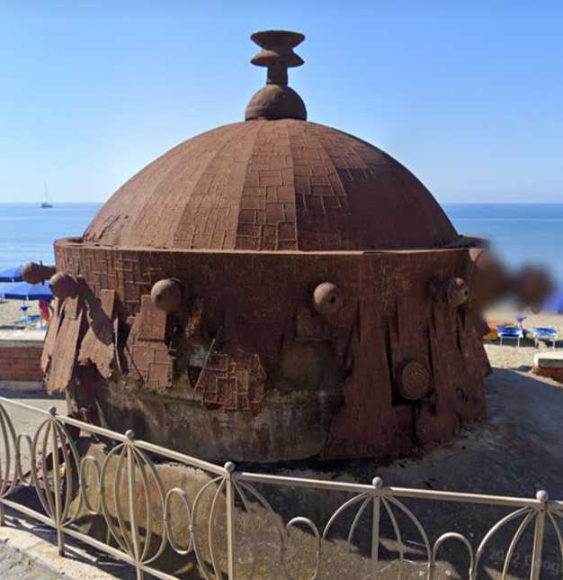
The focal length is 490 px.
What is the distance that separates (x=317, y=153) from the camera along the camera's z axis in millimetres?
4922

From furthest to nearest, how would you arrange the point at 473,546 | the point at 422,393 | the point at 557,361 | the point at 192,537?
the point at 557,361
the point at 422,393
the point at 473,546
the point at 192,537

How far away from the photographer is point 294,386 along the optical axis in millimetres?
4094

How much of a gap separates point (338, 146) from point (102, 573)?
4.30 metres

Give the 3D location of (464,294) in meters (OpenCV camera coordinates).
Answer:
(1.59, 0.04, 4.27)

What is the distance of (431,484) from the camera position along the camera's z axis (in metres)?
4.03

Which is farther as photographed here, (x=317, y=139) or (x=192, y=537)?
(x=317, y=139)

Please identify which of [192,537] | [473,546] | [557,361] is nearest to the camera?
[192,537]

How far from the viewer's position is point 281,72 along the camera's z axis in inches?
228

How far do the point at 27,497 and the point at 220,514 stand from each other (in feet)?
7.79

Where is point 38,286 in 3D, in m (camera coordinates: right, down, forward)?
(-7.47, -0.10, 15.09)

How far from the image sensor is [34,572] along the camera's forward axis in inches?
133

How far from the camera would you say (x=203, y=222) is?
4391 mm

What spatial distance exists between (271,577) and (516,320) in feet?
53.7

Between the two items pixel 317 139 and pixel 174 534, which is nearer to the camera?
pixel 174 534

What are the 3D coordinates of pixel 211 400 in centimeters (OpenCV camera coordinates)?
(-57, 90, 400)

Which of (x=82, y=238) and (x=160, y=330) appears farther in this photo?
(x=82, y=238)

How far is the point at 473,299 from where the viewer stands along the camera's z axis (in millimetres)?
4691

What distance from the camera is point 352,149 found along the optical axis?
5.23 meters

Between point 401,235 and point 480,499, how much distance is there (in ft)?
8.71

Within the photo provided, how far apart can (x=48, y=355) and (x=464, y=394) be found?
13.6ft

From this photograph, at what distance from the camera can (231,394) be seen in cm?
397

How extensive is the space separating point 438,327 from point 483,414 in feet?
4.48
